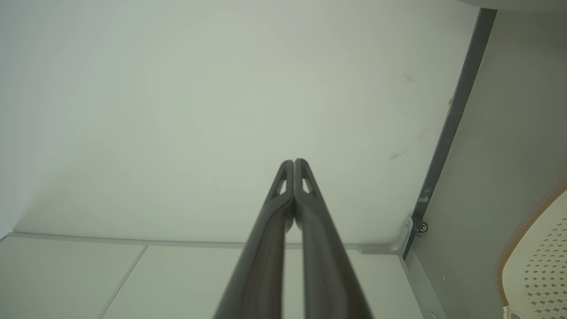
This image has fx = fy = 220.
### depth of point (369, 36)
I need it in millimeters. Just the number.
600

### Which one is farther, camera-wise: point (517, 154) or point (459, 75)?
point (459, 75)

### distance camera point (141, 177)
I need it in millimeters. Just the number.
870

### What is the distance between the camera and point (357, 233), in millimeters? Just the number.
1041

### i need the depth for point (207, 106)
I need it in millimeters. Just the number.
712

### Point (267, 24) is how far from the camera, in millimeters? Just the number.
591

